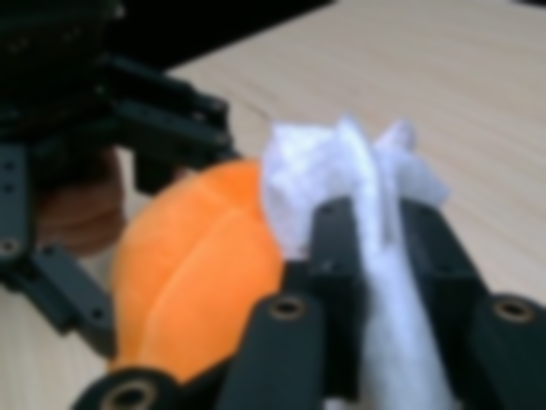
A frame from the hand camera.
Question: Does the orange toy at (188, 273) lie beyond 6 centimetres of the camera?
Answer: yes

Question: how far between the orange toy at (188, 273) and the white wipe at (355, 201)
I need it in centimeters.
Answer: approx. 4.3 centimetres

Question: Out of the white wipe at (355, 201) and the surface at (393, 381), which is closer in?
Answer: the surface at (393, 381)

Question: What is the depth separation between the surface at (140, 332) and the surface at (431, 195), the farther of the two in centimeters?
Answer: approx. 3.6 centimetres

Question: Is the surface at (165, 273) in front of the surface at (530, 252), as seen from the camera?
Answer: yes

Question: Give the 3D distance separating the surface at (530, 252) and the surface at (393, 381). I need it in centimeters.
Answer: approx. 21.0 centimetres

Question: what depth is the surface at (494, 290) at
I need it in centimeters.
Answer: approx. 22.7 centimetres

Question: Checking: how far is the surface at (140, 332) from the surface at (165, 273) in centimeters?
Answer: approx. 1.4 centimetres

